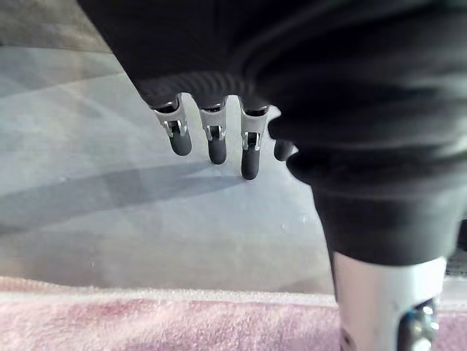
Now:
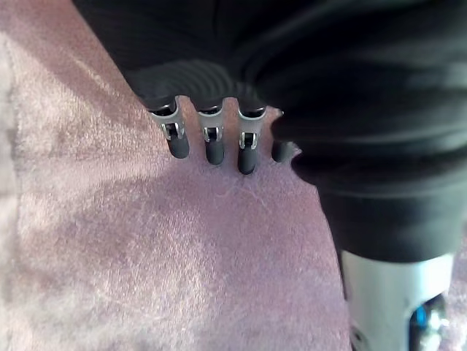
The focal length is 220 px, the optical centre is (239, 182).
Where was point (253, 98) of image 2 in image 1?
on the gripper
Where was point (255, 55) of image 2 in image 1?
on the gripper
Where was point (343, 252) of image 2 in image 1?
on the gripper
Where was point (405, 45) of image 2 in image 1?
on the gripper
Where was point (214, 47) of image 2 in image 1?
on the gripper
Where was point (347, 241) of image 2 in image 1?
on the gripper
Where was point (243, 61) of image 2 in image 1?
on the gripper
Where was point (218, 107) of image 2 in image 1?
on the gripper
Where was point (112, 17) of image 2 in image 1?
on the gripper
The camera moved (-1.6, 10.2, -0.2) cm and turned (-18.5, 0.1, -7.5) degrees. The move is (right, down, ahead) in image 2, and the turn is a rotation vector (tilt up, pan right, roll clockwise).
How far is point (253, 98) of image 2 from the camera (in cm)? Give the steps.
Match in image 1: it moves with the camera, so can't triangulate
Depth ≈ 9.7 cm
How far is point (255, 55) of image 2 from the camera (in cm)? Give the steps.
Match in image 1: it moves with the camera, so can't triangulate
Depth ≈ 5.6 cm
